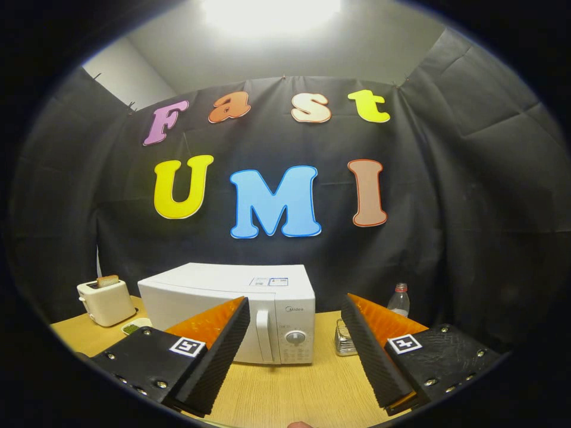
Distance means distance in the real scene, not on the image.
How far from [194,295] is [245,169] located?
58.6 centimetres

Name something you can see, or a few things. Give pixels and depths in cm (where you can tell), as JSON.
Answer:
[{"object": "wooden table", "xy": [290, 393]}, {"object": "white microwave", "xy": [215, 287], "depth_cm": 35.5}, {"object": "clear plastic bottle", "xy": [399, 301]}, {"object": "small glass jar", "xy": [345, 339]}, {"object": "cream toaster", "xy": [104, 301]}]

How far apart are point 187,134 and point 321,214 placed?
0.781m

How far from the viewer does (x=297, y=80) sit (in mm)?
812

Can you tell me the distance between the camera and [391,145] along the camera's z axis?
705 millimetres

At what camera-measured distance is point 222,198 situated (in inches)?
29.66

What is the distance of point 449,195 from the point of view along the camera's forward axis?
52.7 cm

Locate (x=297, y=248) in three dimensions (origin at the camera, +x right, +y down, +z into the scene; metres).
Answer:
(0.042, 0.145, 0.709)

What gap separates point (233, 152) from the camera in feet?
2.549

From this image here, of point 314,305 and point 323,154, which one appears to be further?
point 323,154

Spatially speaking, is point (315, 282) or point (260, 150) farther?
point (260, 150)

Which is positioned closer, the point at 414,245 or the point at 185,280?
the point at 185,280

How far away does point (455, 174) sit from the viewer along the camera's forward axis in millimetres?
495

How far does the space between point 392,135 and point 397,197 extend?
335mm

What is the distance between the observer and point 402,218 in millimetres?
655

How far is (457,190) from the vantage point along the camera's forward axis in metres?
0.494

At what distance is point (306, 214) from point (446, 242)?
0.561 meters

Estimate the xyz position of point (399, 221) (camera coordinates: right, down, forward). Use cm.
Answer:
(43.5, 2.9, 65.7)
